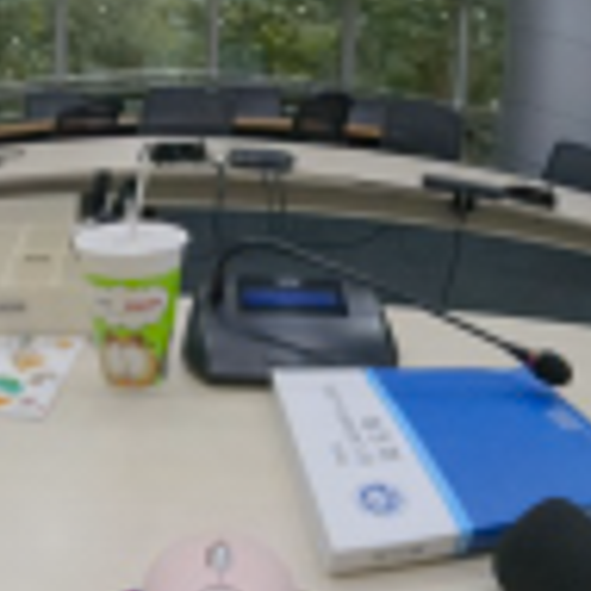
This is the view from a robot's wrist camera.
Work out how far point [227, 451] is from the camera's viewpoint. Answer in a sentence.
The distance between the lens and point [227, 451] is 39.6 cm.
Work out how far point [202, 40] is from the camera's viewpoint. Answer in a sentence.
The distance between the lens and point [202, 40] is 462.6 cm.
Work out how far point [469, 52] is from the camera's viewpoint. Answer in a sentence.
The distance between the lens and point [469, 52] is 505.4 cm.
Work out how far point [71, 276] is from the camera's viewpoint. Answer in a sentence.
The distance between the lens and point [71, 276] is 54.1 cm.
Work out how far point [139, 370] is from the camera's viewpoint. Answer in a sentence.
The distance between the lens and point [139, 370] is 43.7 cm.
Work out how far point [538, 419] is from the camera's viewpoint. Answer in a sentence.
The distance between the lens and point [538, 419] is 43.4 cm.
